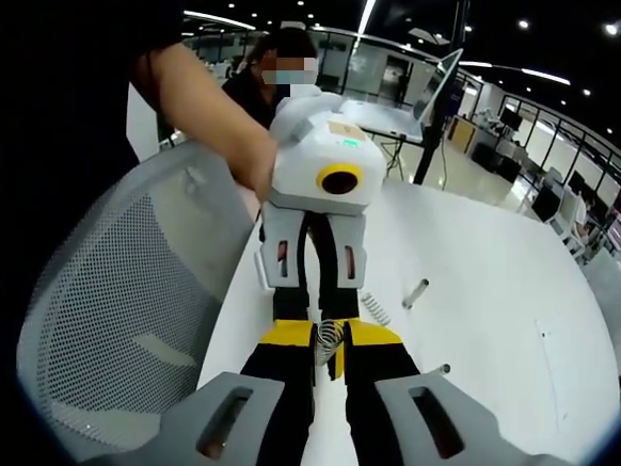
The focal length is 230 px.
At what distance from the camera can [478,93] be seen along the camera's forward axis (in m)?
3.829

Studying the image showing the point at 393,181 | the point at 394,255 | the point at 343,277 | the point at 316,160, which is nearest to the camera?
the point at 316,160

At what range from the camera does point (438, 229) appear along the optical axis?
0.447 meters

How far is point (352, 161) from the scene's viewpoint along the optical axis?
121 millimetres

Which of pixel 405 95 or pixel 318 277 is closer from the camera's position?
pixel 318 277

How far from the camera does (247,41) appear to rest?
3.444 meters

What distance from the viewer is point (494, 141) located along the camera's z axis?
3.337 meters

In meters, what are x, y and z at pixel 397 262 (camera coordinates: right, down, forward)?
(0.145, 0.051, 0.359)

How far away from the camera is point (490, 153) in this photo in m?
3.471

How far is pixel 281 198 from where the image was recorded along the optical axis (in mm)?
152

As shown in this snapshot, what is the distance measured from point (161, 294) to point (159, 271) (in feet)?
0.086

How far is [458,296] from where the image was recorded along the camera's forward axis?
12.26 inches

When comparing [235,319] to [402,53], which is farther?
[402,53]

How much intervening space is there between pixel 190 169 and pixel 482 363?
0.492 metres

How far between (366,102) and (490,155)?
4.683 m

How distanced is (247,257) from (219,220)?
0.069 meters

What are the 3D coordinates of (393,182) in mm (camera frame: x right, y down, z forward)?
(227, -138, 585)

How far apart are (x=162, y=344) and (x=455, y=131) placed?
5704 mm

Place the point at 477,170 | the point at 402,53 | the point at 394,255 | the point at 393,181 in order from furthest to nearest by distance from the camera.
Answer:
the point at 402,53, the point at 477,170, the point at 393,181, the point at 394,255

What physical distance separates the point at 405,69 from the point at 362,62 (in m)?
1.076

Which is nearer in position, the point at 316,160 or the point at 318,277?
the point at 316,160

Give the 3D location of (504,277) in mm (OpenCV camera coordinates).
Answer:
(416, 103, 351)

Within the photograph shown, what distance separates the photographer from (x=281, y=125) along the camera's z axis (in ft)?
0.427
